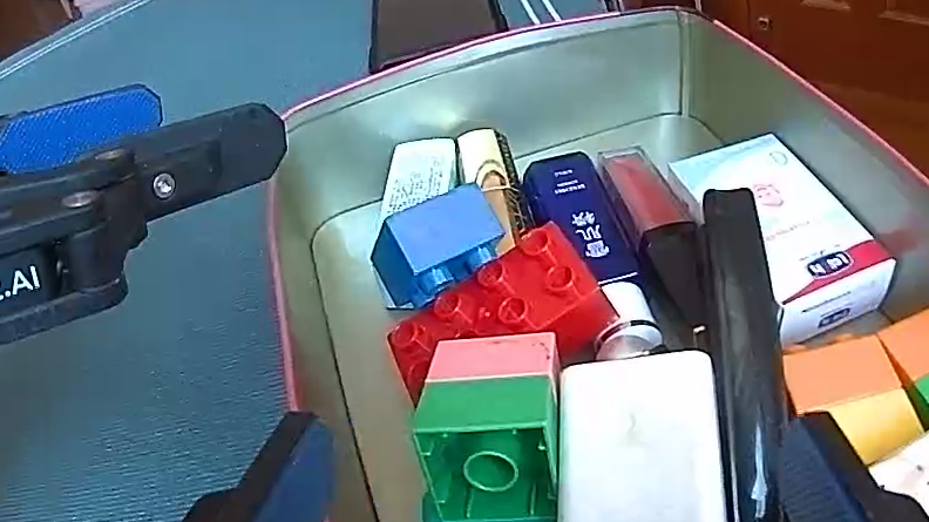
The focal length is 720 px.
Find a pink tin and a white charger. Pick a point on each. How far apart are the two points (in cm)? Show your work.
Pink tin: pixel (689, 67), depth: about 29.9 cm
White charger: pixel (642, 466), depth: about 15.3 cm
Gap across the image: about 12.8 cm
Depth gap = 29.9 - 15.3 = 14.6 cm
Straight-line distance = sqrt(gap across the image^2 + depth gap^2) = sqrt(12.8^2 + 14.6^2) = 19.4 cm
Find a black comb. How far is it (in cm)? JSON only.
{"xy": [741, 360], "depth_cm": 17.4}
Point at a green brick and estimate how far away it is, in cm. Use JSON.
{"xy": [483, 431], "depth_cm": 15.5}
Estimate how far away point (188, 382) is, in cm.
25.5
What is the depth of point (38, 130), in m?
0.169
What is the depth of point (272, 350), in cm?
25.9
